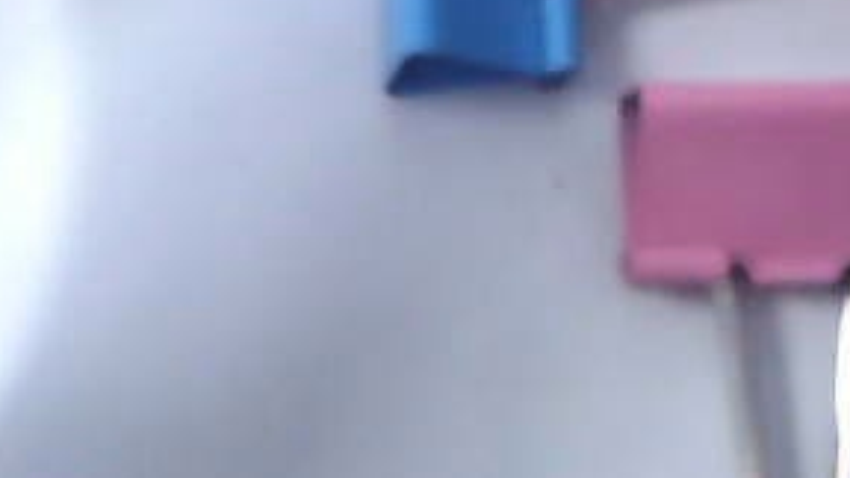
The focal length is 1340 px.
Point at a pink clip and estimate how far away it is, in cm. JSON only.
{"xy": [783, 181], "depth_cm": 10.4}
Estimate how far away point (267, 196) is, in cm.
11.4
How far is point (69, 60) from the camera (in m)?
0.118
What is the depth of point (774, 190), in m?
0.104
